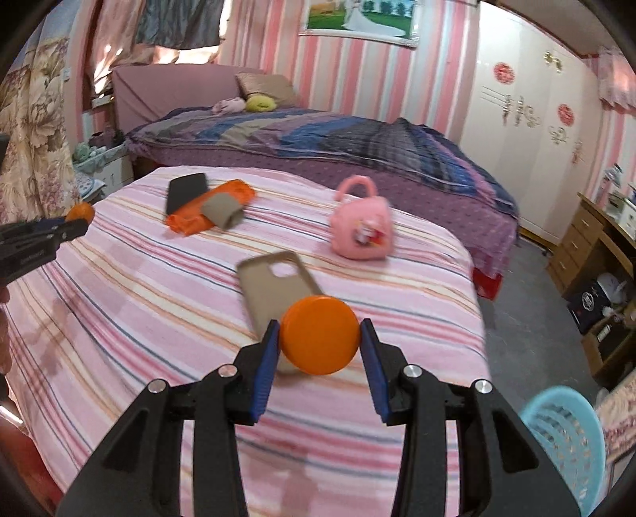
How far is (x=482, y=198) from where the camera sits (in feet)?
2.319

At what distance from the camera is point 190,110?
1374 millimetres

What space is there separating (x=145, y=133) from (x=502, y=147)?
2.693 metres

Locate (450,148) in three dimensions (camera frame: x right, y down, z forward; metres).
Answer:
(0.961, -0.825, 1.468)

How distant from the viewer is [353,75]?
83.22 inches

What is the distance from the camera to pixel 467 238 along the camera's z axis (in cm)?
77.5

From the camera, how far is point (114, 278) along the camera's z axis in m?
0.227

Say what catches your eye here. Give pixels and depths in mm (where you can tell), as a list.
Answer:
- orange round lid (320,335): 109 mm
- bench (139,286): 227 mm
- light blue basket (564,441)

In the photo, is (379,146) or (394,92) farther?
(394,92)

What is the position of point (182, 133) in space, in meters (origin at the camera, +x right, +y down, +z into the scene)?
(-0.705, -0.663, 1.001)

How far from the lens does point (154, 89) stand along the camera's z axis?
3.729 ft

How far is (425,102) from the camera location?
6.710 ft

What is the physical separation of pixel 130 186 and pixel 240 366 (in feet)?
1.874

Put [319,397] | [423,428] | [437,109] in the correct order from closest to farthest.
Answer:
[423,428]
[319,397]
[437,109]

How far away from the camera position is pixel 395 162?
787mm

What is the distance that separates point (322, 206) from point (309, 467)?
1.155ft

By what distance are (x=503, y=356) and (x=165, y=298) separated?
3.742 feet

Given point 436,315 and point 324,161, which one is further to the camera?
point 324,161
